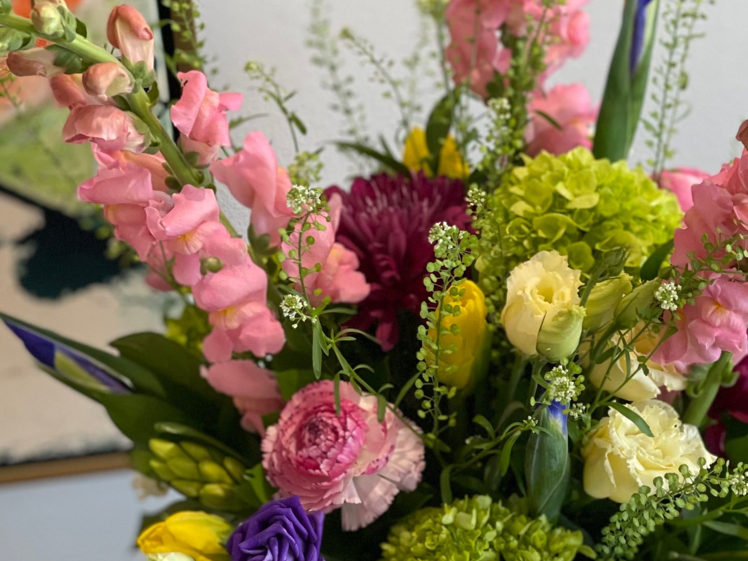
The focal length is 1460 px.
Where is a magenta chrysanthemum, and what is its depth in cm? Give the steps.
Location: (396, 241)
Edges: (383, 348), (415, 172)
Span in pixels = √((415 - 383)² + (348 - 172)²) = 179 px
True span ≈ 8.4 cm
Distance = focal length · true span / span in pixels = 1460 · 8.4 / 179 = 68.5 cm
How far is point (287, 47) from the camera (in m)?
0.985
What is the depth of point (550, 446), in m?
0.633
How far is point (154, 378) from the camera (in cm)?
76.7
